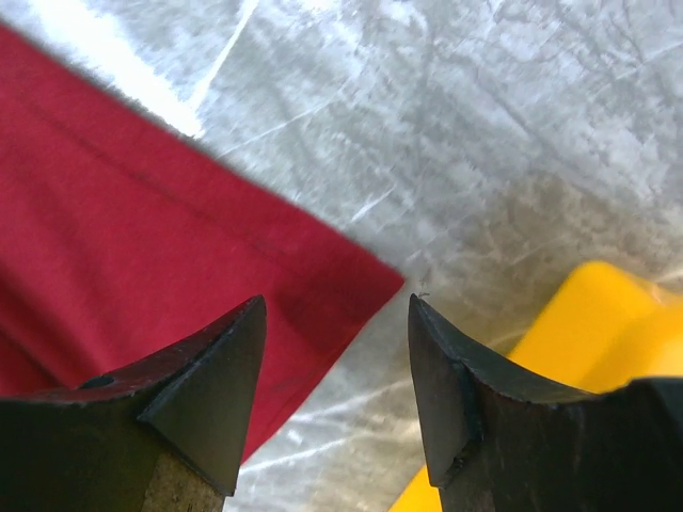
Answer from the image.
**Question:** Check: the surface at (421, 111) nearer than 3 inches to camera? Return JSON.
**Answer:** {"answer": false}

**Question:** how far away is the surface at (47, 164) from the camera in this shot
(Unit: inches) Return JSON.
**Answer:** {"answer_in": 5.6}

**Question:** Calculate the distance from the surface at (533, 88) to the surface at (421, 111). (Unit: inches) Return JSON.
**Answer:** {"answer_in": 1.3}

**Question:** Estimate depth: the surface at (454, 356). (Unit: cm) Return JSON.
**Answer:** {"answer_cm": 9.0}

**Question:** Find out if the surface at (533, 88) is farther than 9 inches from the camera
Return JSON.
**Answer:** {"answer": false}

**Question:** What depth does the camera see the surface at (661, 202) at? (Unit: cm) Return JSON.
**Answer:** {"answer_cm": 13.8}

